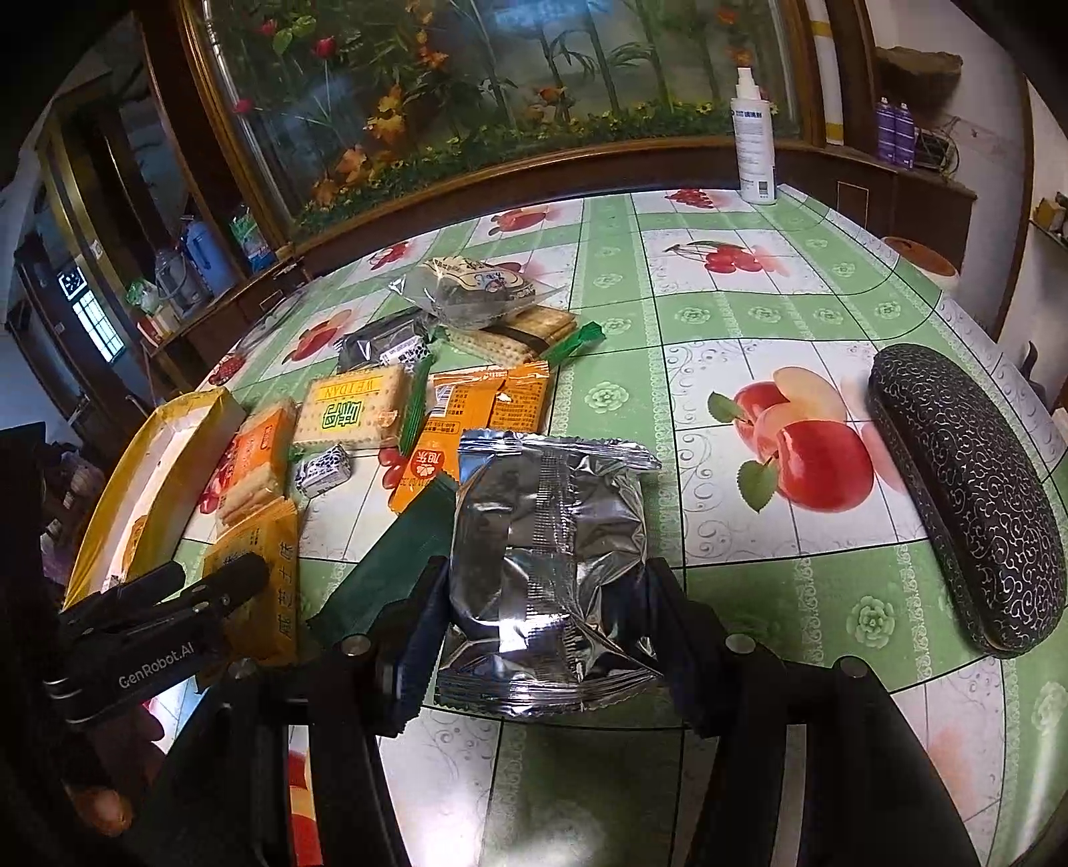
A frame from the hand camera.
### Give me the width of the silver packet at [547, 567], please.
53 mm

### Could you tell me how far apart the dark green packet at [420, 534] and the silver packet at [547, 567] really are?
76 mm

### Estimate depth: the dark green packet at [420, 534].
164 mm

